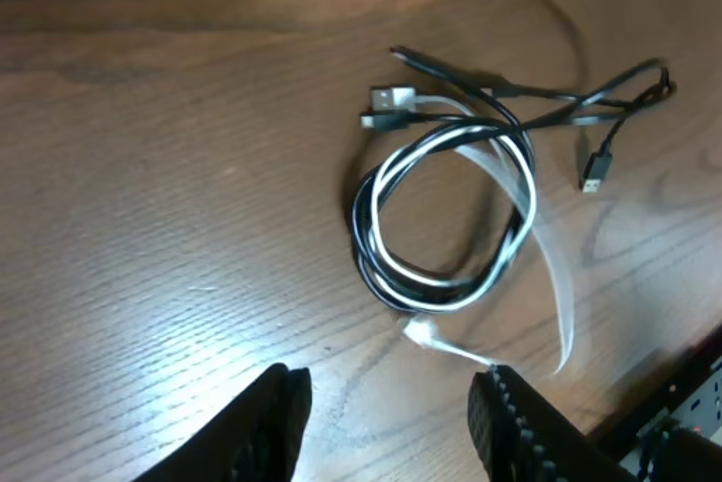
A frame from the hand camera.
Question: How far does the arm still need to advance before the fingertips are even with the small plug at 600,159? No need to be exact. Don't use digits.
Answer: Two hundred forty-eight millimetres

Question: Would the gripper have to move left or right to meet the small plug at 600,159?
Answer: Right

